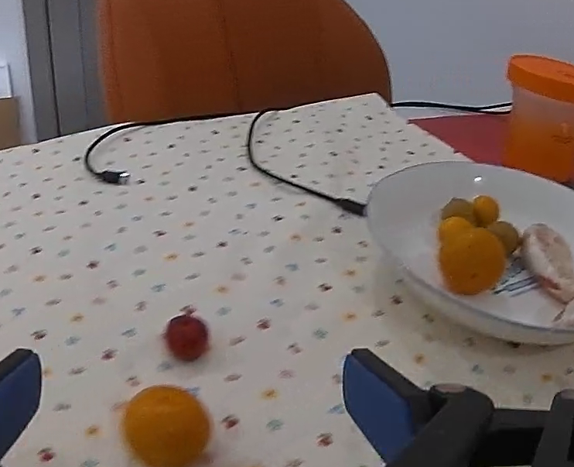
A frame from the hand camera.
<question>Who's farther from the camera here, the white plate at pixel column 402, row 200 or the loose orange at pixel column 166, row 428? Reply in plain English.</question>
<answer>Probably the white plate.</answer>
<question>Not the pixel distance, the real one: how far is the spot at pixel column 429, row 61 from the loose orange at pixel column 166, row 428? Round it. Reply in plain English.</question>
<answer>Just about 128 centimetres.</answer>
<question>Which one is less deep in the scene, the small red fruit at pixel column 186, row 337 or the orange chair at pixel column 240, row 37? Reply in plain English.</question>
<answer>The small red fruit is nearer the lens.</answer>
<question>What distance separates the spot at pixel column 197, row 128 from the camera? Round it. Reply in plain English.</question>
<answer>58 centimetres from the camera.</answer>
